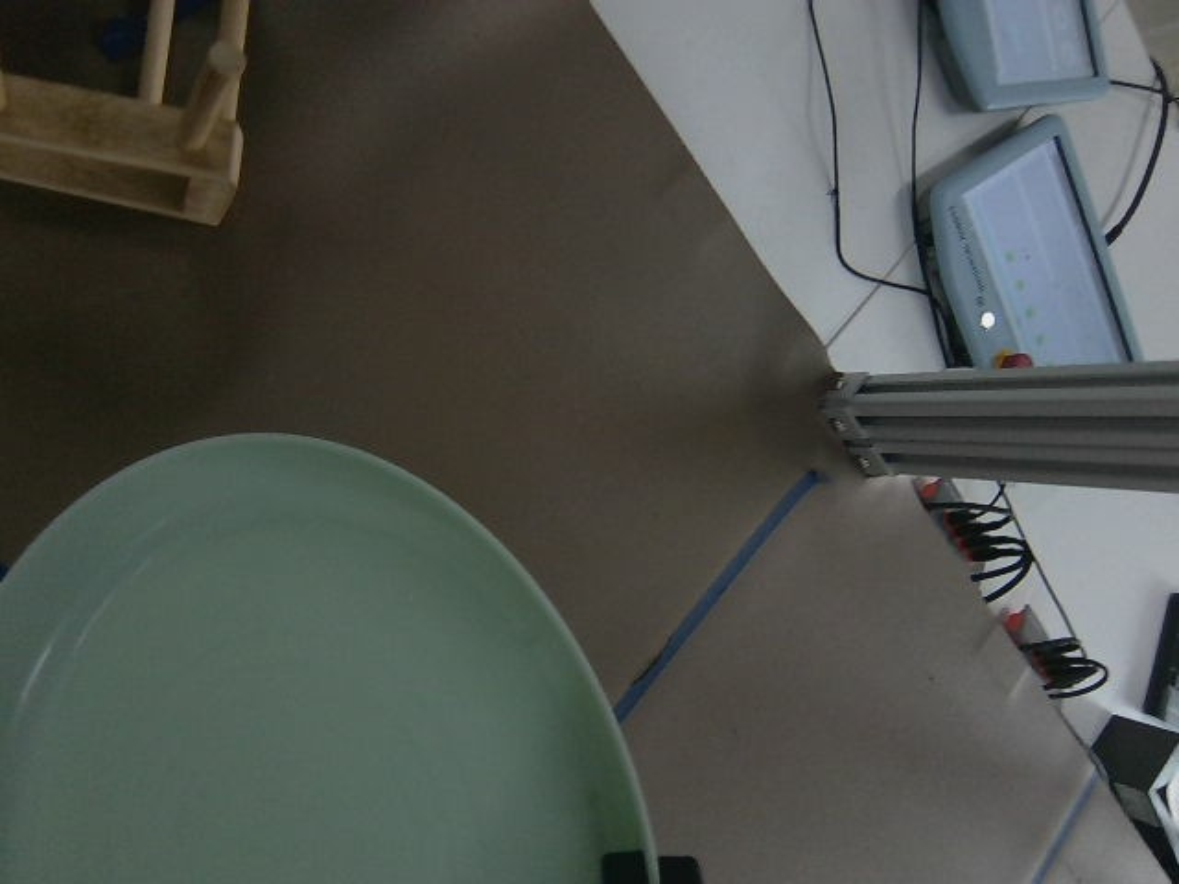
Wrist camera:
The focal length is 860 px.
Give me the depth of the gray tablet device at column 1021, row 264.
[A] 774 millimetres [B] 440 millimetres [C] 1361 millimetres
[A] 774 millimetres
